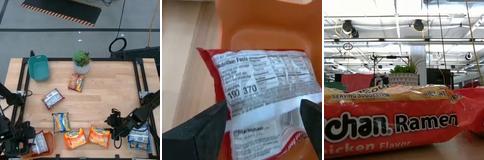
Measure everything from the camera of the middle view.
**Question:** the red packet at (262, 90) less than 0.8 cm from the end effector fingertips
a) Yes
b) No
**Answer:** b

